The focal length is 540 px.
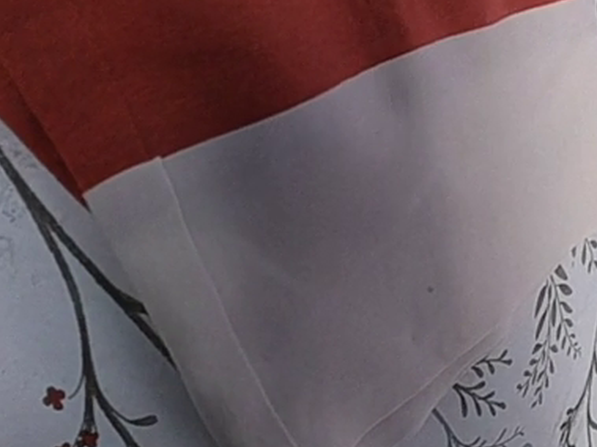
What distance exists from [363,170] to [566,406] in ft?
0.424

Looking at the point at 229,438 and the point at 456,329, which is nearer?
the point at 229,438

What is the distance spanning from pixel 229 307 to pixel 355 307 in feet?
0.088

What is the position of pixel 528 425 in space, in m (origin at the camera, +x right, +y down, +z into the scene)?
(0.074, 0.065, 0.154)

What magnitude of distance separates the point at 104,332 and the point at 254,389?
30mm

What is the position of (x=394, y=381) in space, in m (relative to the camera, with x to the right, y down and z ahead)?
(0.021, 0.035, 0.115)

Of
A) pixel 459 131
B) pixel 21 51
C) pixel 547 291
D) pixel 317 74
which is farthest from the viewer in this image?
pixel 547 291

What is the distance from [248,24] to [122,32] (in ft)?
0.067

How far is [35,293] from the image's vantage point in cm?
7.6

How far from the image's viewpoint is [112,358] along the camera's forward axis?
0.084 m

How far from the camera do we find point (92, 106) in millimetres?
74

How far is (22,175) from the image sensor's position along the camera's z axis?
0.074m

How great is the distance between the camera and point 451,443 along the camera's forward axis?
0.133 meters

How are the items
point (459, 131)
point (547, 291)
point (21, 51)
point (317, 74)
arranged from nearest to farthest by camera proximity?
point (21, 51)
point (317, 74)
point (459, 131)
point (547, 291)

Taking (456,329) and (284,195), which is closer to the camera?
(284,195)

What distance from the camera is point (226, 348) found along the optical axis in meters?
0.093

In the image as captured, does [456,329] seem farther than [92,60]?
Yes

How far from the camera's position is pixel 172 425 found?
0.296ft

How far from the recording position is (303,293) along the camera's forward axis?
0.324 ft

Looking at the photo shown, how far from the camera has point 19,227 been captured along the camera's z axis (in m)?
0.074

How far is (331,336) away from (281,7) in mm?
62

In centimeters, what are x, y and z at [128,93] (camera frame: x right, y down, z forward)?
(-2.5, -1.9, 7.6)
